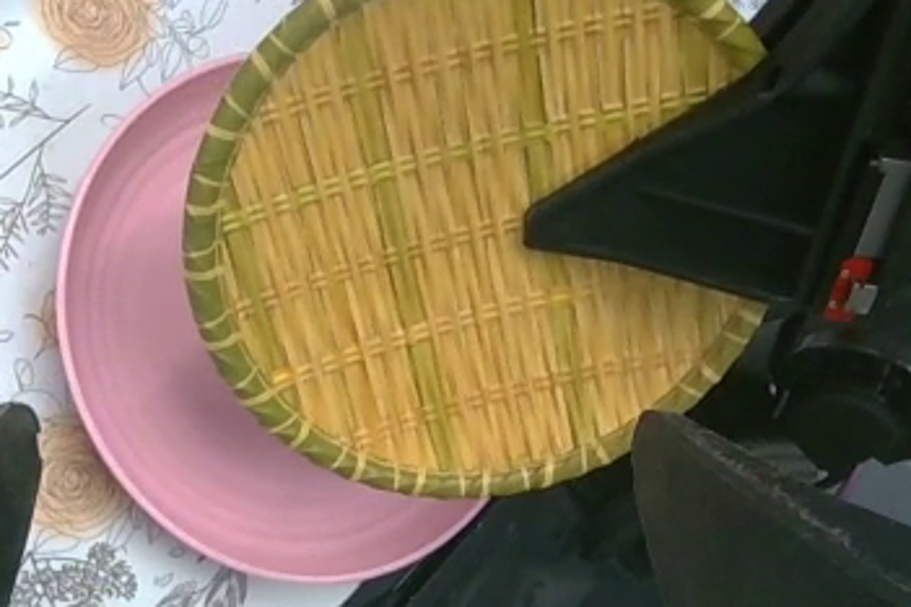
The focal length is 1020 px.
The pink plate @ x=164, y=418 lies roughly 23cm from the fingertips.
